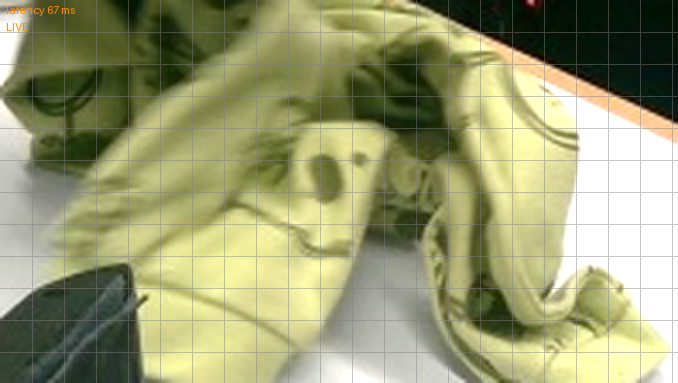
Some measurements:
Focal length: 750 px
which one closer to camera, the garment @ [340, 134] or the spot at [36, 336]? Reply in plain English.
That's the spot at [36, 336].

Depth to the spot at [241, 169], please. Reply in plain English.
Looks like 219 millimeters.

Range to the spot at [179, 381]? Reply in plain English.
About 179 millimeters.

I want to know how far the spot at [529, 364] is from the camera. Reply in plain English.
205 millimeters.

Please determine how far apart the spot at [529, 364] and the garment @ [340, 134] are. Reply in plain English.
Estimated: 87 millimeters.

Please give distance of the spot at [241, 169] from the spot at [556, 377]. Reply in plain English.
Best guess: 108 millimeters.

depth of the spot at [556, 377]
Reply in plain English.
I'd say 203 millimeters.

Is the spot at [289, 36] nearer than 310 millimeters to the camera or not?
Yes.

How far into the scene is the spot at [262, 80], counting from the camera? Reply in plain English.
About 220 millimeters.

